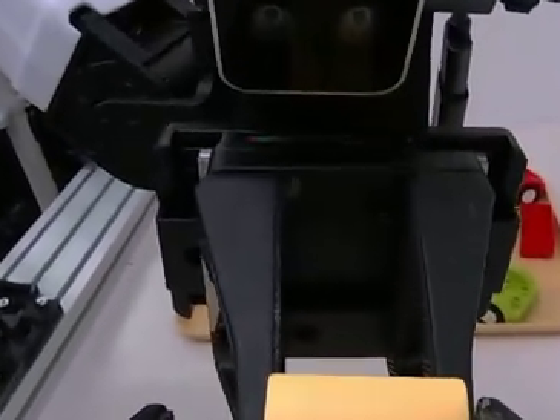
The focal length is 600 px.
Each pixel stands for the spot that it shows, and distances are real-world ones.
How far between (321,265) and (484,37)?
2.260 ft

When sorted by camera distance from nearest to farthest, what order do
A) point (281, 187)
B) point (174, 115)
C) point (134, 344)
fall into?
1. point (281, 187)
2. point (174, 115)
3. point (134, 344)

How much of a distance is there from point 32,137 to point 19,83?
3.345ft

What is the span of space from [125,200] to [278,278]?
643 millimetres

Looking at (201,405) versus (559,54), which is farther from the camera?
(559,54)

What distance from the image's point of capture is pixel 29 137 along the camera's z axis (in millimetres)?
1199

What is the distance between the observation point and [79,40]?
0.780 feet

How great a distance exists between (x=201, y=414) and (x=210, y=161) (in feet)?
1.244

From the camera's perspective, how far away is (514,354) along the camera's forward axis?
484mm

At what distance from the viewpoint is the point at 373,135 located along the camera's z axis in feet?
0.552

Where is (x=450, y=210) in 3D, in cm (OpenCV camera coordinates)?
(4.1, 0.0, 14.4)

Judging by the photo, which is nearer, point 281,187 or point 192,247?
point 281,187

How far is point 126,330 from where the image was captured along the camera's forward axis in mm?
597

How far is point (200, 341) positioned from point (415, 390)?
19.32 inches

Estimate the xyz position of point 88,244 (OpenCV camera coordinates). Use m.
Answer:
(-0.210, 0.038, 0.676)

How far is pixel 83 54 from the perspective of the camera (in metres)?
0.239

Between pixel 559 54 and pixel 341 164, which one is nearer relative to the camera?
pixel 341 164

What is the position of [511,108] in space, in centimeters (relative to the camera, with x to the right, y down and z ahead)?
(31.7, -13.9, 80.5)

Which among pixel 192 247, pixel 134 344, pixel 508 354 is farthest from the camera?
pixel 134 344

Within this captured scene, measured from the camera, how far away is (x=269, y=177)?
151 mm

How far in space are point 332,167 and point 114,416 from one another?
42.7 cm

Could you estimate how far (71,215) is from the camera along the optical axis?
73.9cm

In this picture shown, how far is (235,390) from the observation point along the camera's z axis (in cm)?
12.3
